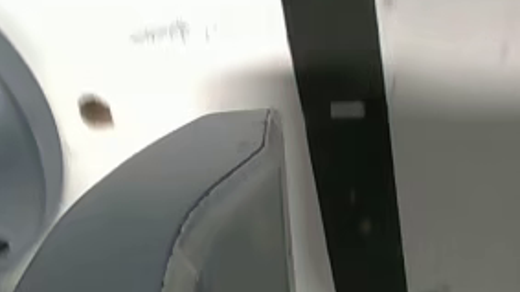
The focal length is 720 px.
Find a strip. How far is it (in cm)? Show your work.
Location: (335, 54)
Edge pixels: (286, 34), (375, 18)
Span in pixels = sqrt((375 - 286)^2 + (34 - 18)^2) = 90 px
Actual span: about 2.0 cm
Depth = focal length * actual span / span in pixels = 720 * 2.0 / 90 = 16.0 cm
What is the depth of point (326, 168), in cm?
17.8
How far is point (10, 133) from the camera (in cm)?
17.3
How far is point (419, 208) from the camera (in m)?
0.180
